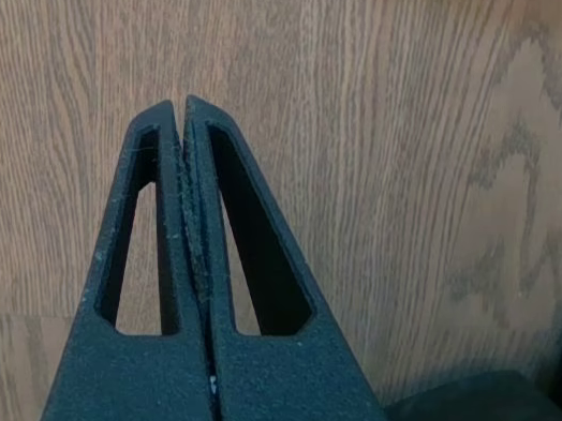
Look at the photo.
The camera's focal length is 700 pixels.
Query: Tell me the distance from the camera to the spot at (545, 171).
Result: Roughly 515 millimeters.
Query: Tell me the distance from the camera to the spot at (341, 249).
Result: Roughly 519 millimeters.
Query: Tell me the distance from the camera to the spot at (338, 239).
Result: Roughly 515 millimeters.
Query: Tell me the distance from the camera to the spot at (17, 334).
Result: Roughly 513 millimeters.
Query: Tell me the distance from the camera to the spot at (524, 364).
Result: Roughly 597 millimeters.
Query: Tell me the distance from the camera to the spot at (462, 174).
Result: Roughly 506 millimeters.
